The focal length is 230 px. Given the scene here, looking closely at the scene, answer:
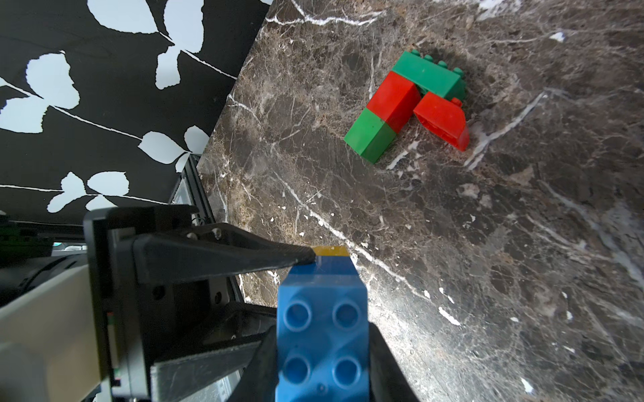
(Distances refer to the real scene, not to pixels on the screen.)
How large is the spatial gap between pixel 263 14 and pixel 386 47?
15.06 inches

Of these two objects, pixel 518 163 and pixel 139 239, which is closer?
pixel 139 239

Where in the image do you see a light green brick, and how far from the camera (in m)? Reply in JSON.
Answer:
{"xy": [371, 134], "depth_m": 0.229}

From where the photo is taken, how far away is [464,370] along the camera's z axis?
0.183 metres

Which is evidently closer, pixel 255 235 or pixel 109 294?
pixel 109 294

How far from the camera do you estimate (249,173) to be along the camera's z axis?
417 millimetres

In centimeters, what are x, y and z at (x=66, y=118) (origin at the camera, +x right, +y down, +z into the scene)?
(-49.9, -16.2, 44.5)

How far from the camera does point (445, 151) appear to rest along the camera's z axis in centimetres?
21.2

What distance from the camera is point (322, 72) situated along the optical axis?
32.8 centimetres

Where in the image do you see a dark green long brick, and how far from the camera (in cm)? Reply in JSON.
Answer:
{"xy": [428, 74], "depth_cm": 20.0}

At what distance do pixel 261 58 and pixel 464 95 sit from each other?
0.383 metres

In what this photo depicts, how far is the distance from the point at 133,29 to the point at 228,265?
542 mm

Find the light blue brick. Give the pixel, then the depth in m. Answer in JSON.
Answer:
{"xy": [322, 347], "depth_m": 0.078}

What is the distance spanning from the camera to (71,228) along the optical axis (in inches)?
22.33

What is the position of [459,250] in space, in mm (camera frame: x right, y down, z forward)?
(122, 35, 195)

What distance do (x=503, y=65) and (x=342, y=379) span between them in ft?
0.827

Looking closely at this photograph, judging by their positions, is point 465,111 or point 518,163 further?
point 465,111

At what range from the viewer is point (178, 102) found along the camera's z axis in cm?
52.3

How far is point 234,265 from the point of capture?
10.7cm

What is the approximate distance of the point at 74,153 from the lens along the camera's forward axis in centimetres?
48.5

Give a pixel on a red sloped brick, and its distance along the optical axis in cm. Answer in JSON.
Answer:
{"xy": [440, 118], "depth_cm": 18.8}
